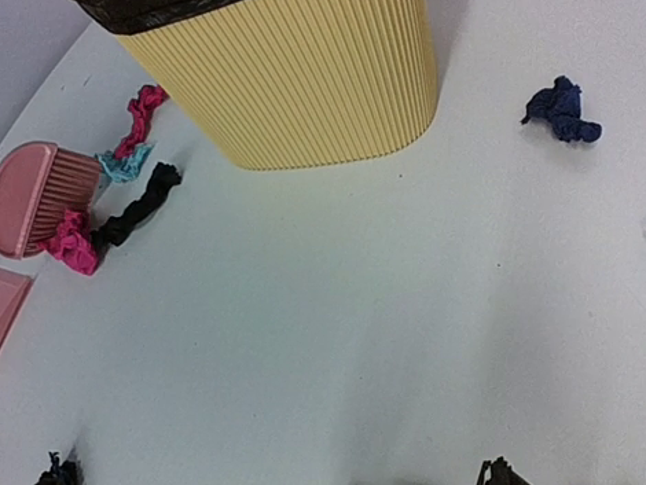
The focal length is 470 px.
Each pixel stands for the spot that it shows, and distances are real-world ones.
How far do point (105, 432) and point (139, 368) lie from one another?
58 mm

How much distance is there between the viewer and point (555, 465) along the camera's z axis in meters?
0.22

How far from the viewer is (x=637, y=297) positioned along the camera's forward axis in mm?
248

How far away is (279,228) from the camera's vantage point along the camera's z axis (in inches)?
14.10

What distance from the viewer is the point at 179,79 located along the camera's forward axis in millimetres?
298

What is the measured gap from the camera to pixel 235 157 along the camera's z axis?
389mm

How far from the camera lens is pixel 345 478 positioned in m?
0.25

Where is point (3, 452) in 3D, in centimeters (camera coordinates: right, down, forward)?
(-28.9, 19.0, 33.0)

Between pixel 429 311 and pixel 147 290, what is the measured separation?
0.23 m

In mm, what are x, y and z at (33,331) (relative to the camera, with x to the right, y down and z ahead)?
(-278, 84, 390)

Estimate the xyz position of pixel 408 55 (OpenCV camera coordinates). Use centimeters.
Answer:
(5.8, -12.4, 29.5)

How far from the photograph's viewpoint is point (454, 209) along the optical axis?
1.049 feet

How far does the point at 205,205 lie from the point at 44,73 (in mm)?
571

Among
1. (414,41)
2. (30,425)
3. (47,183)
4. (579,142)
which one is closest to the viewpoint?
(414,41)

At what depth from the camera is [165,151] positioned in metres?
0.45

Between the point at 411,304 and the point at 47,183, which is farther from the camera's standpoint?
the point at 47,183

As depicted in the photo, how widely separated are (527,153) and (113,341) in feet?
1.16

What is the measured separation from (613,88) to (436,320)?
0.816 ft

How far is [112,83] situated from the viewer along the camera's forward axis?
58.0cm

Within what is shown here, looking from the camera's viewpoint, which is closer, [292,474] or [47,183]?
[292,474]

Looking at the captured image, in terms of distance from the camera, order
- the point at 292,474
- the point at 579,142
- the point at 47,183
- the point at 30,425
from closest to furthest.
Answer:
1. the point at 292,474
2. the point at 579,142
3. the point at 30,425
4. the point at 47,183

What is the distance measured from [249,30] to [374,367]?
0.21 metres

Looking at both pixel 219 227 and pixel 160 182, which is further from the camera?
pixel 160 182
